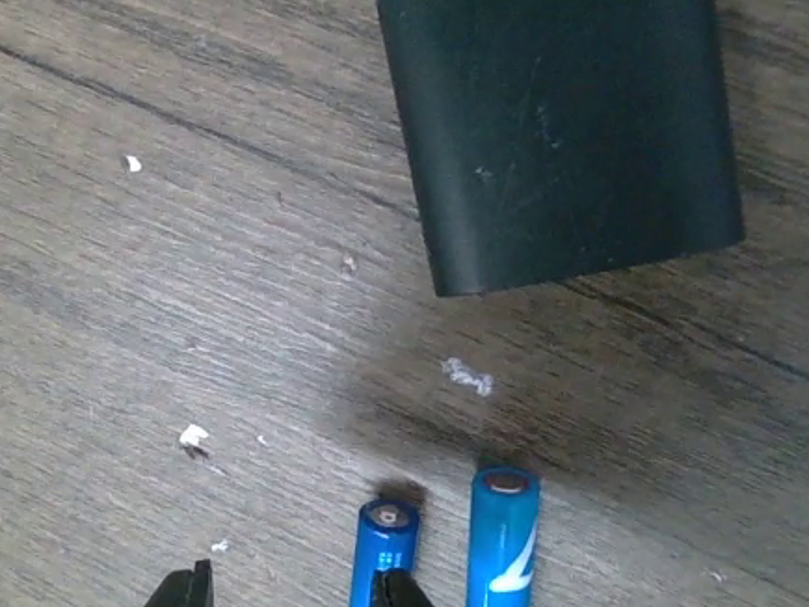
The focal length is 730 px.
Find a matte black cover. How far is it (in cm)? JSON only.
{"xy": [551, 43], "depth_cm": 8.7}
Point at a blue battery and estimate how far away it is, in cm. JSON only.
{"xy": [506, 492], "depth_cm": 10.9}
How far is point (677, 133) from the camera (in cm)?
8.6
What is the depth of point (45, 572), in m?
0.159
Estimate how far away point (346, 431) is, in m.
0.124
